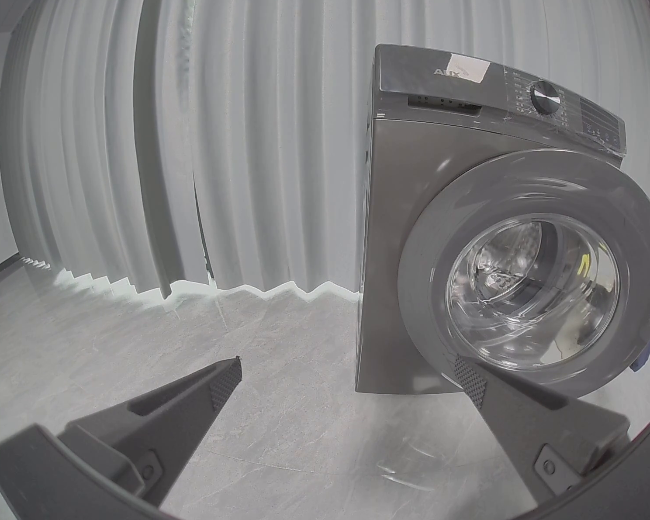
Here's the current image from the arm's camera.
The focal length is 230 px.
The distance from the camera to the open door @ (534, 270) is 42.7 cm.
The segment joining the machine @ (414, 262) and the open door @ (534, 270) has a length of 36.7 cm.
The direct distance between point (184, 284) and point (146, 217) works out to 44.5 cm.
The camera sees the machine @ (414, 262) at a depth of 37.2 cm.
